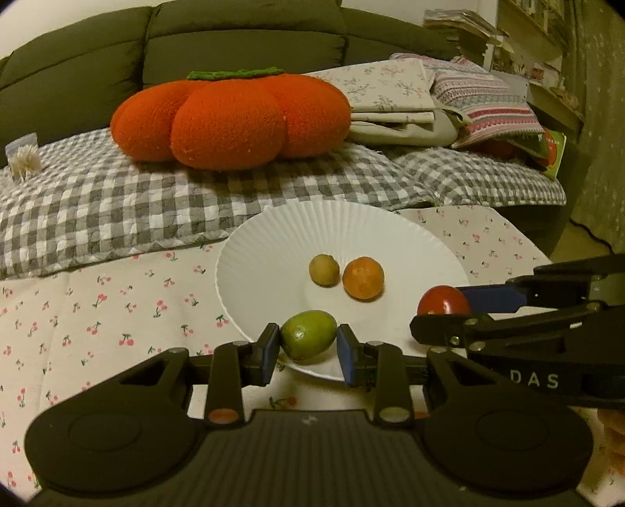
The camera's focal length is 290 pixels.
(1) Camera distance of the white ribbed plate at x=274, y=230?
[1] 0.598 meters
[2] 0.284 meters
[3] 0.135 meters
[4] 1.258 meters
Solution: 2
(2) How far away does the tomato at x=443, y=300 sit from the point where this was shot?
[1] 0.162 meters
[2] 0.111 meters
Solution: 1
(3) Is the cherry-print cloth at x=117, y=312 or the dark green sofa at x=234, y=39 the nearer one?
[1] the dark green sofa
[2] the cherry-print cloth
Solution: 2
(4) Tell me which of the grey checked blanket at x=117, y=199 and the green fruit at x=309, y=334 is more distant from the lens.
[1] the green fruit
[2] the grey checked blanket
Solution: 2
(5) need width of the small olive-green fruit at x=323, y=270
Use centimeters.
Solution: 2.8 centimeters
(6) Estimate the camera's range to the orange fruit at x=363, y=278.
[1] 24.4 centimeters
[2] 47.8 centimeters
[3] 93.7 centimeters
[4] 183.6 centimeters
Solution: 1
